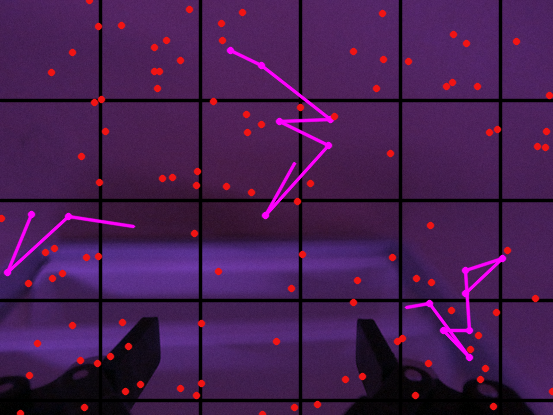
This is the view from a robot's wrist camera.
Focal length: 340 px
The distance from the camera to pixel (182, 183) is 0.236 metres.
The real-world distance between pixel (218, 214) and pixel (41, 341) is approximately 0.128 metres.
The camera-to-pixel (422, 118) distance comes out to 0.227 metres.
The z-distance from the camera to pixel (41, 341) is 0.173 metres.
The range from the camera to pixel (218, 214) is 0.250 metres.
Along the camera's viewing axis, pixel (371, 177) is 0.245 metres out.
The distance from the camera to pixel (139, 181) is 0.233 metres.
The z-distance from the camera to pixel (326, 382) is 0.211 metres.
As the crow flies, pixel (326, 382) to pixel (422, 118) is 0.186 metres.
